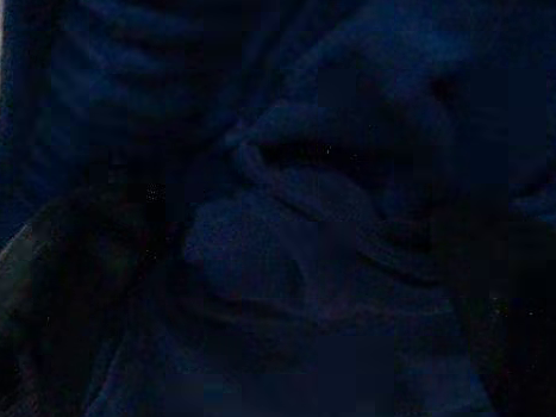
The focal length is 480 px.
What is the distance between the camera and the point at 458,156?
0.088 meters

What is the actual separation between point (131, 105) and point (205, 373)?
65mm

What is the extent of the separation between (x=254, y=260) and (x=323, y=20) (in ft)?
0.149

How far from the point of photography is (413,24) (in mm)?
73

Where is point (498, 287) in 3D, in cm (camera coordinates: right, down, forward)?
(3.4, 1.2, 7.7)

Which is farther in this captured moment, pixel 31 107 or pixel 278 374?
pixel 278 374

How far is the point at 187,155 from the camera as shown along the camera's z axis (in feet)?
0.311

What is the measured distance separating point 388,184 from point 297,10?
3.7cm

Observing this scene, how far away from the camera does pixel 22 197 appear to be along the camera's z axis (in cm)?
9.4

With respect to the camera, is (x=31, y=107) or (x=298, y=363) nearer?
(x=31, y=107)

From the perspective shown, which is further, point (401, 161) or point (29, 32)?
point (401, 161)

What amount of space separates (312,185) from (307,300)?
0.024m

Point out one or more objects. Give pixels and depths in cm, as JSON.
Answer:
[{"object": "bunched cloth", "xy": [313, 216], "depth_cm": 9.0}]

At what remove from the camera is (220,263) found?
95mm

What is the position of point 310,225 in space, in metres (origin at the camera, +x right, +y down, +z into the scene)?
(0.006, 0.003, 0.091)

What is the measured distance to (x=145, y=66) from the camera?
7.3 centimetres

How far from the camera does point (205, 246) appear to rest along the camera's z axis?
0.097 metres

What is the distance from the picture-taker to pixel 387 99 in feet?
0.255
